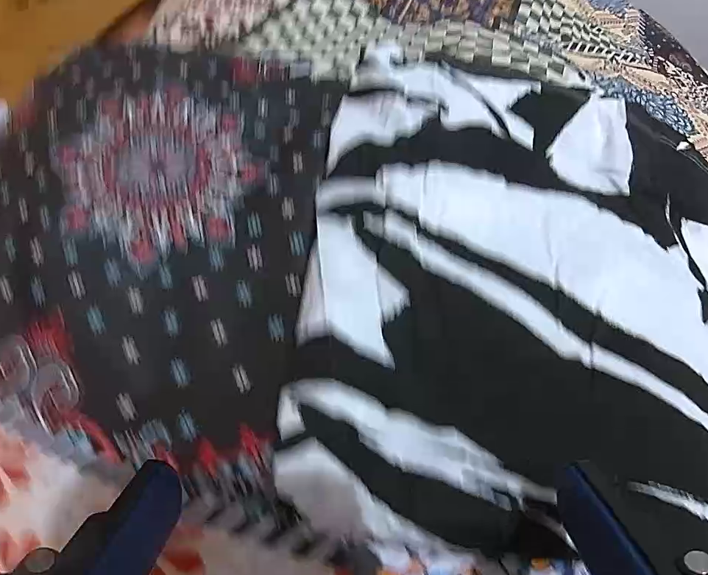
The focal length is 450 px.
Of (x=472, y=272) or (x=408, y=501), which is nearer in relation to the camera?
(x=408, y=501)

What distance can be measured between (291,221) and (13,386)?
0.140 m

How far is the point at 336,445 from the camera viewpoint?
124mm

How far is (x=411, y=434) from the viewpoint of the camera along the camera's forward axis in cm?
12.9

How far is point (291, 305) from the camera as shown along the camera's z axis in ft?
0.587

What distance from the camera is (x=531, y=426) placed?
0.436 feet

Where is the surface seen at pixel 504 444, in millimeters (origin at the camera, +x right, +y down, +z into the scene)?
(47, 48, 129)

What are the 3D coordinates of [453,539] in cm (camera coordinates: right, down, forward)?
(2.8, 7.1, 11.2)

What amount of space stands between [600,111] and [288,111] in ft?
0.622

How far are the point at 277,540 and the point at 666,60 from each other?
75.8cm

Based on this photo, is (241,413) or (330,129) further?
(330,129)

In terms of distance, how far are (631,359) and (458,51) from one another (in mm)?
292

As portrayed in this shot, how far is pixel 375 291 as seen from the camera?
15.9cm

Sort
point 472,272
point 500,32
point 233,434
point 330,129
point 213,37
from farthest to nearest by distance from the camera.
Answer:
point 500,32, point 213,37, point 330,129, point 472,272, point 233,434

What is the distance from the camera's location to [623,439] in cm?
12.8

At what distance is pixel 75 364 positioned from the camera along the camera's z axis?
0.494 feet

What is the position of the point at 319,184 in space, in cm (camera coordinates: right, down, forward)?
(-1.6, -4.9, 20.9)

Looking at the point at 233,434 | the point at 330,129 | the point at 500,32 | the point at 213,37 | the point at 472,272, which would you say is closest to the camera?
the point at 233,434

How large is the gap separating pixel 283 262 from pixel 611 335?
13.8 cm

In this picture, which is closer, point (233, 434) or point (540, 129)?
point (233, 434)

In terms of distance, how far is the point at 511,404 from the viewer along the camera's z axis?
13.8 centimetres

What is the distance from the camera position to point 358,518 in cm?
11.6

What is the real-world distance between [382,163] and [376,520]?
0.146m
